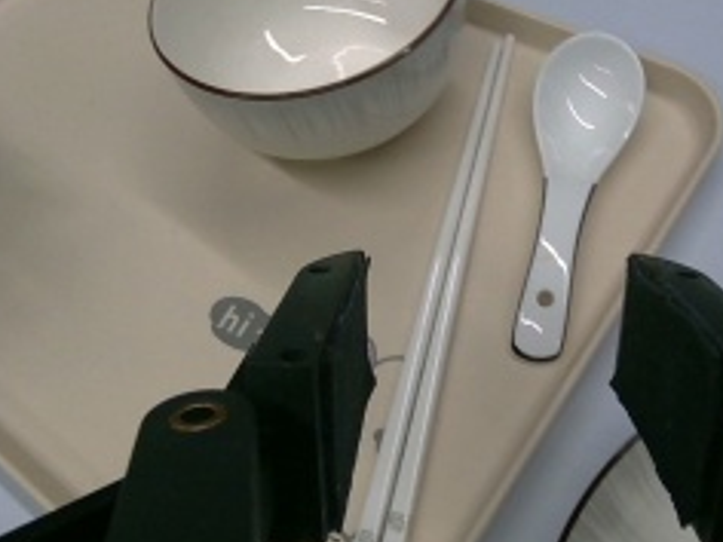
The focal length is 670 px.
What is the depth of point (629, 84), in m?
0.260
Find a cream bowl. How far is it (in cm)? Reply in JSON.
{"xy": [310, 1], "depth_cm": 28.8}
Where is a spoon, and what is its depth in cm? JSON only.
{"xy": [589, 96], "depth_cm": 26.2}
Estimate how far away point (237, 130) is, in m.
0.234
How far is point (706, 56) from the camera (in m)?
0.287
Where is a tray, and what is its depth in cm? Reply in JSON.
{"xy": [87, 240], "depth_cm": 27.4}
